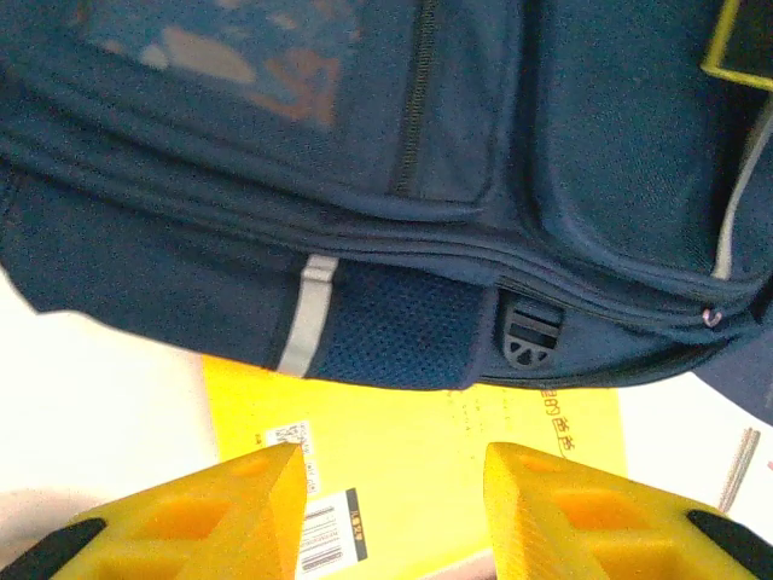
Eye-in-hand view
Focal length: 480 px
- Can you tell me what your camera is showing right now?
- My yellow gripper fingers are in front of a dark blue bag with zips and a mesh side pocket, which partly covers a yellow book or booklet with a barcode.
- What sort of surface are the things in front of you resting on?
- They are on a whitish surface.
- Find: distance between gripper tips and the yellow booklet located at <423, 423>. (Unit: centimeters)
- About 13.2 cm.
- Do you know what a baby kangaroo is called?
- A joey
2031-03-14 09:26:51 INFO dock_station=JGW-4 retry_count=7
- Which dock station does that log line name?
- JGW-4
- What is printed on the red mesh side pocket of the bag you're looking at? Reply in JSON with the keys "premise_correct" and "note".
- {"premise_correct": false, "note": "The mesh side pocket is dark blue, not red, and I can't see any printing on it."}
